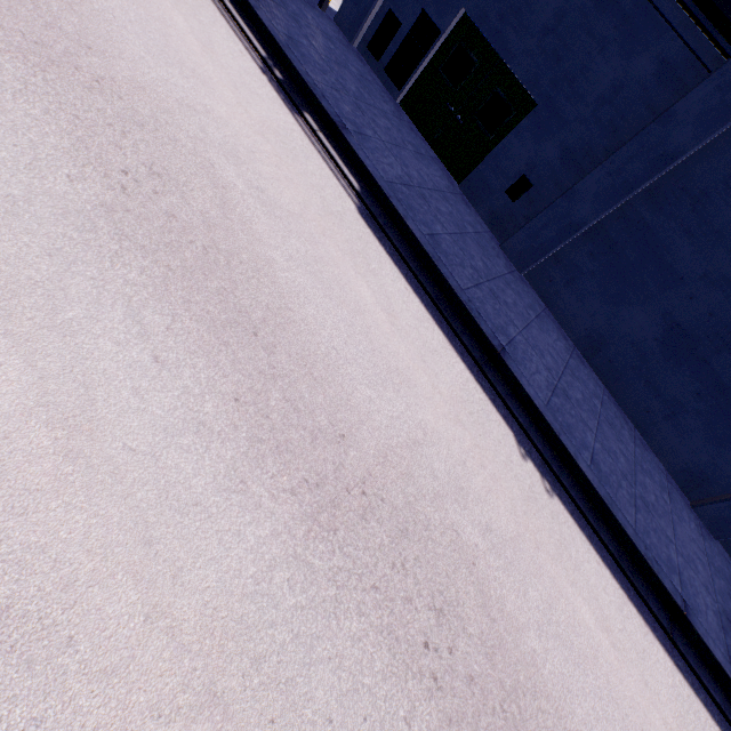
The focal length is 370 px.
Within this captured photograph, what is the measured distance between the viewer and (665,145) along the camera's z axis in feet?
24.0

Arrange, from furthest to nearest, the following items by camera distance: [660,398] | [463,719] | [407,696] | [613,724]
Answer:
[660,398] → [613,724] → [463,719] → [407,696]

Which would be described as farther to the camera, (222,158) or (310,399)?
(222,158)

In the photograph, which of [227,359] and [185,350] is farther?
[227,359]

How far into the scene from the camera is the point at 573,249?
29.2 ft

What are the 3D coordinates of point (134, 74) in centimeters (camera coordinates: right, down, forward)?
(-267, -336, 423)

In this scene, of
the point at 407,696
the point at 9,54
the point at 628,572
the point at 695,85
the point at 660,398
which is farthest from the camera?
the point at 660,398

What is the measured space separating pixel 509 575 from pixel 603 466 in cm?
380

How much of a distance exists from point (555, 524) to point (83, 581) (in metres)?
5.41

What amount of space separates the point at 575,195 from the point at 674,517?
24.2 feet

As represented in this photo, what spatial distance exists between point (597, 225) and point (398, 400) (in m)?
7.47

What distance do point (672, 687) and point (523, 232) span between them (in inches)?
348

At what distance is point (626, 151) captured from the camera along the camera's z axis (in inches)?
302

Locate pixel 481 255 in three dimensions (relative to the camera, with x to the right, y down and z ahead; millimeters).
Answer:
(2624, -2495, 8273)

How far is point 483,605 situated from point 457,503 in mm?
976

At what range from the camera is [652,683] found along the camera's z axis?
477 cm

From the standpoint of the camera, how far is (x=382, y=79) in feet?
33.7

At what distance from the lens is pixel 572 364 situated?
8.56 meters

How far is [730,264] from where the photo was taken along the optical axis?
24.5 feet

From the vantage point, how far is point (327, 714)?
7.71ft

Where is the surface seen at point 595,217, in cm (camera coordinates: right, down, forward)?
(523, -336, 830)

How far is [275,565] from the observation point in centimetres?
259

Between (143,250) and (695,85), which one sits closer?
(143,250)
